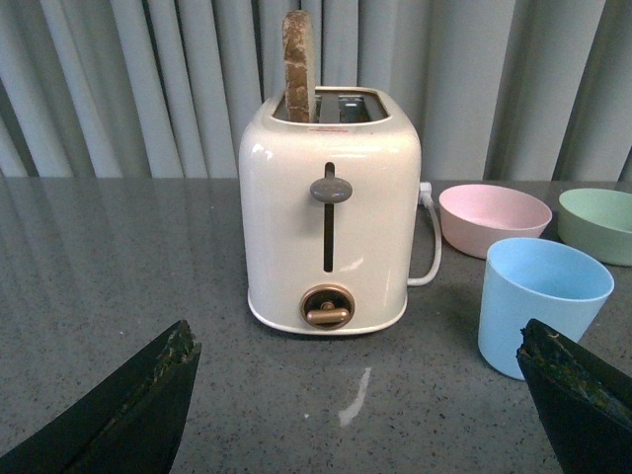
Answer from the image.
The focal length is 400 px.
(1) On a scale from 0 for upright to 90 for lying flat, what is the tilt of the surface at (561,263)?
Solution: around 10°
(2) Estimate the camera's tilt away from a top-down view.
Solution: around 61°
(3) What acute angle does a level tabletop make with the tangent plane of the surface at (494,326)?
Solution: around 83°
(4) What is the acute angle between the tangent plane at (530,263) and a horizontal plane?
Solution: around 77°
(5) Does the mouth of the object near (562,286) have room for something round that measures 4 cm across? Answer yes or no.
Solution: yes
